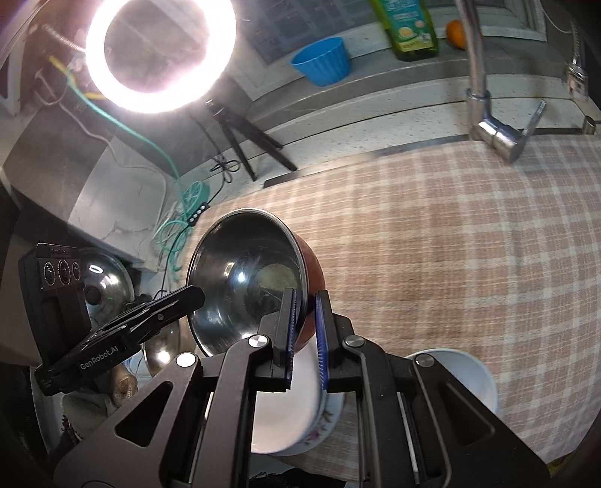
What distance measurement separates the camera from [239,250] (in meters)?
0.180

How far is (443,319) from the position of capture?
0.183 metres

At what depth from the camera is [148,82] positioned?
0.890 feet

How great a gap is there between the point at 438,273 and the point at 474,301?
50 millimetres

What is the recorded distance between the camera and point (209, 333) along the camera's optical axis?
0.157m

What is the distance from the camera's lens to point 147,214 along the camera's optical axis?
58.6 cm

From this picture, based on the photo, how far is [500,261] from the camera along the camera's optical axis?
0.168 metres

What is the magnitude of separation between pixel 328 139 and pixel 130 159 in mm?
582

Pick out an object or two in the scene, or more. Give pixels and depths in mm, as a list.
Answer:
- white bowl (469, 375): 111 mm
- flowered plate (330, 416): 173 mm

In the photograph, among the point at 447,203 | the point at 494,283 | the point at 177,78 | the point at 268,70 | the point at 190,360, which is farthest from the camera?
the point at 268,70

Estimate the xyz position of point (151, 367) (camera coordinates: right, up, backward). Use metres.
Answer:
(-0.251, -0.218, -0.282)

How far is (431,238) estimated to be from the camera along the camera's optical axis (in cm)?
22.1

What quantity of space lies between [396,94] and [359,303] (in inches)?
13.90

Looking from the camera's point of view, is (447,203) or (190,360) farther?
(447,203)

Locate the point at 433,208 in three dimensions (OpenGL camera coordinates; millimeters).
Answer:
(149, 32, -231)

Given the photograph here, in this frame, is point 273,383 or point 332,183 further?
point 332,183

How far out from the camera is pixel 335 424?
168 mm

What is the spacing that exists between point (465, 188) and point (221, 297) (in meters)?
0.279
